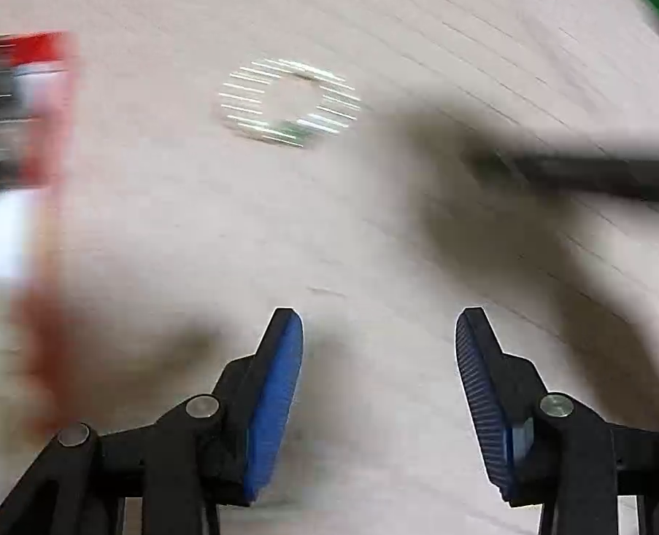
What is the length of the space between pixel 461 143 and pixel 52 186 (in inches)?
9.09

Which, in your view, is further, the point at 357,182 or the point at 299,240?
the point at 357,182

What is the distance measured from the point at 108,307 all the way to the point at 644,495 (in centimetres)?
19.1

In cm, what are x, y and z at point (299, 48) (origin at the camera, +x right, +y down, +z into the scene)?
(-2.2, -14.0, 26.6)

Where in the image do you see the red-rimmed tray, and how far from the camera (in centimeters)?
(47, 125), 18.5 centimeters

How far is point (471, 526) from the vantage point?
0.16 m

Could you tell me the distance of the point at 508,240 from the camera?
0.740 feet

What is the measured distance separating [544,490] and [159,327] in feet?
0.51

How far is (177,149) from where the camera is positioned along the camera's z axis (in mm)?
217

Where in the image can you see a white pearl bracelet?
(287, 106)

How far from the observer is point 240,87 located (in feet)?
0.80

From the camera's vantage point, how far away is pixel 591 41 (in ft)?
1.11

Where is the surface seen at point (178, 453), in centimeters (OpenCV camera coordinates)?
(-2.7, 3.3, 7.1)

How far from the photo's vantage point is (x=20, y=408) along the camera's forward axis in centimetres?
14.9

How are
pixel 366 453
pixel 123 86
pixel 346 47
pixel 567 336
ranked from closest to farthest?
pixel 366 453, pixel 567 336, pixel 123 86, pixel 346 47

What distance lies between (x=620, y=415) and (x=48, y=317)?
10.79 inches

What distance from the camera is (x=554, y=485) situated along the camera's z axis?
62 mm

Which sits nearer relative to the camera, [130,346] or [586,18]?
[130,346]

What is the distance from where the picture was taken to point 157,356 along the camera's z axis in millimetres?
171
